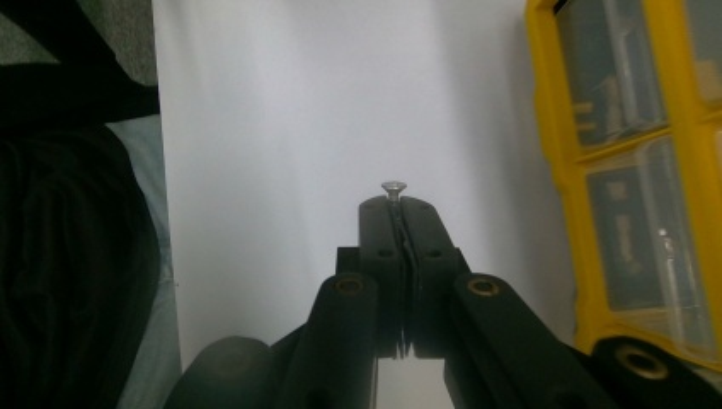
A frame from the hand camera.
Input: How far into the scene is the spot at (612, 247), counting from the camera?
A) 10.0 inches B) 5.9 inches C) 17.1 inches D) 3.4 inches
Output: A
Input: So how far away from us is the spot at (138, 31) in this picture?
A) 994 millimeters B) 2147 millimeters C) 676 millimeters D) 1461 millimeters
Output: A
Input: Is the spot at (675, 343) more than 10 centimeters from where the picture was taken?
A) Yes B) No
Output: A
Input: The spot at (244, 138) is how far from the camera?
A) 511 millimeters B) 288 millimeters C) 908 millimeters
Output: B
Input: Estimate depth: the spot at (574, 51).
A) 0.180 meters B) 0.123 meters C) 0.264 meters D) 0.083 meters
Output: C
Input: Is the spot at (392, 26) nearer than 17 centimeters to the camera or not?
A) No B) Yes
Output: A
